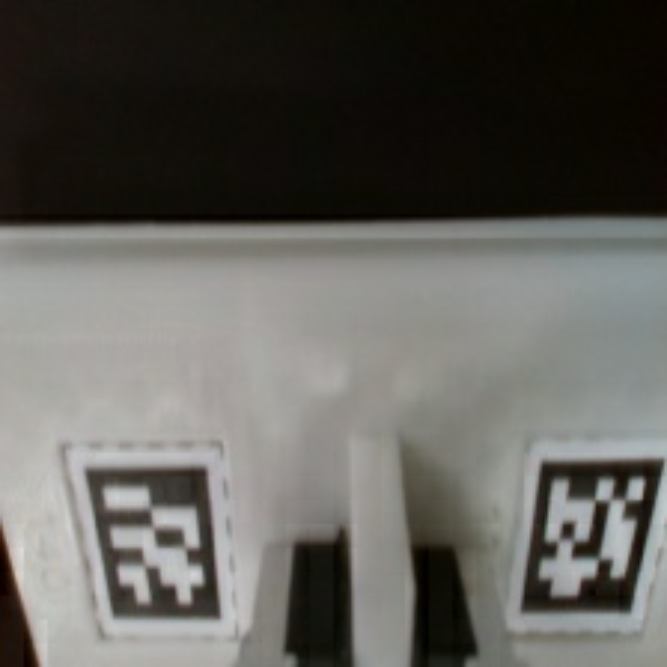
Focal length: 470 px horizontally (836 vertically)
depth at the cabinet at [329, 358] (mm) = 70
depth separation pixel [84, 281] to pixel [439, 144] (mm) = 25
estimated depth of pixel [457, 460] (mm) = 74
pixel [72, 358] depth (mm) = 70
pixel [635, 406] depth from viewpoint (mm) = 72
pixel [132, 448] range from camera (mm) = 74
estimated depth of pixel [605, 439] (mm) = 73
